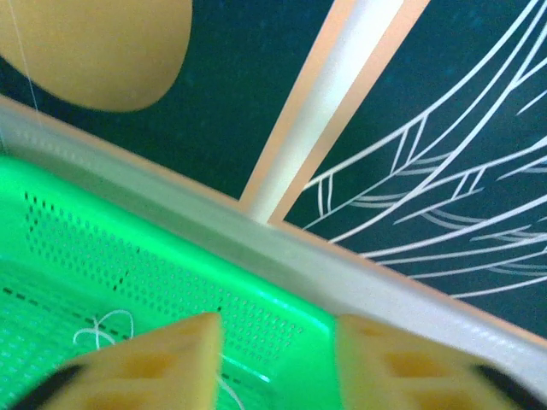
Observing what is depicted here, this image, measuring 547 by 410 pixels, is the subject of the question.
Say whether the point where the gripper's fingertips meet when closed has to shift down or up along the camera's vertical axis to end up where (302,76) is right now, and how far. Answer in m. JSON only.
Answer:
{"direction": "up", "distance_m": 0.112}

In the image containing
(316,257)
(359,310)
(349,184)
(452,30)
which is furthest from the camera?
(359,310)

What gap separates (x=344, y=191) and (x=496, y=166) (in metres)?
0.10

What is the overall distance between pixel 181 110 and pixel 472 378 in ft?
0.74

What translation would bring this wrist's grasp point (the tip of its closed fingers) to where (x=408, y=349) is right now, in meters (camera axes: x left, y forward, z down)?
(-0.028, -0.022, -0.004)

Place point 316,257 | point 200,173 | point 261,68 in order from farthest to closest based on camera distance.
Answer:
point 316,257, point 200,173, point 261,68

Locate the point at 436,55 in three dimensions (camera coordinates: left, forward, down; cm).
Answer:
(-8.6, 17.6, -7.9)

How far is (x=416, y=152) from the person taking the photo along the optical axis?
0.716 ft

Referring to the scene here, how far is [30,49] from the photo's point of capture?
23.2 centimetres

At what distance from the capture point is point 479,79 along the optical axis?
179 millimetres

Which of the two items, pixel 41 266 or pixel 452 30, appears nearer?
pixel 452 30

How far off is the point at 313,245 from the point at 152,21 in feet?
0.69

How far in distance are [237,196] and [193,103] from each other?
8.6 cm

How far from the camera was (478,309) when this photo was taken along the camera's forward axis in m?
0.32

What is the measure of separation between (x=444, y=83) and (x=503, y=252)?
0.15 metres

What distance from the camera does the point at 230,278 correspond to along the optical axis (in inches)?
10.35

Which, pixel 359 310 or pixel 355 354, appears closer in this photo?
pixel 355 354

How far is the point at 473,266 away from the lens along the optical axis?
27.9cm

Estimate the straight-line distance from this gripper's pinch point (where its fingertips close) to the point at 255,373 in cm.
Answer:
24.5

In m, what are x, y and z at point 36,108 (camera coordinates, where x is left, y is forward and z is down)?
(0.191, 0.271, -0.079)

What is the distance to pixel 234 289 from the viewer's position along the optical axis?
10.44 inches

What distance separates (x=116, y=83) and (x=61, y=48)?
0.04 meters

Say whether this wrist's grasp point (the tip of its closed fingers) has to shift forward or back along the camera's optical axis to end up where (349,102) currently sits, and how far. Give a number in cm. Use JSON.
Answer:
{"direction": "forward", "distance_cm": 11.1}

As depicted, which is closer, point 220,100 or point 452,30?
point 452,30

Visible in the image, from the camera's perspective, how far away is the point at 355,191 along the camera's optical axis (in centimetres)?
25.3

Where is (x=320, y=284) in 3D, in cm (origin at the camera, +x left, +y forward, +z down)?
(-4.9, 34.6, 7.9)

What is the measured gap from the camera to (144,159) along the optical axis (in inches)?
11.12
